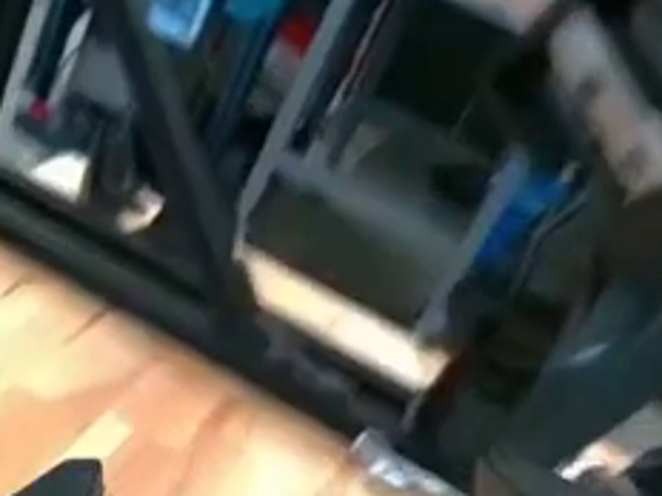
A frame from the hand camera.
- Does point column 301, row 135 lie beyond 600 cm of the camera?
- No
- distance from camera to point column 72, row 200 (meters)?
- Point column 72, row 200 sits 0.62 m from the camera.
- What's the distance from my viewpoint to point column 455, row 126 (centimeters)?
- The estimated depth of point column 455, row 126 from the camera is 324 cm.
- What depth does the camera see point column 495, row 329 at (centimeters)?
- In camera coordinates, point column 495, row 329 has a depth of 52 cm.
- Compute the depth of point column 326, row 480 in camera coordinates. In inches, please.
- From the lens, point column 326, row 480 is about 20 in away.
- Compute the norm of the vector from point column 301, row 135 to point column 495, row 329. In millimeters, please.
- Going straight from point column 301, row 135 to point column 495, row 329 covers 2234 mm.
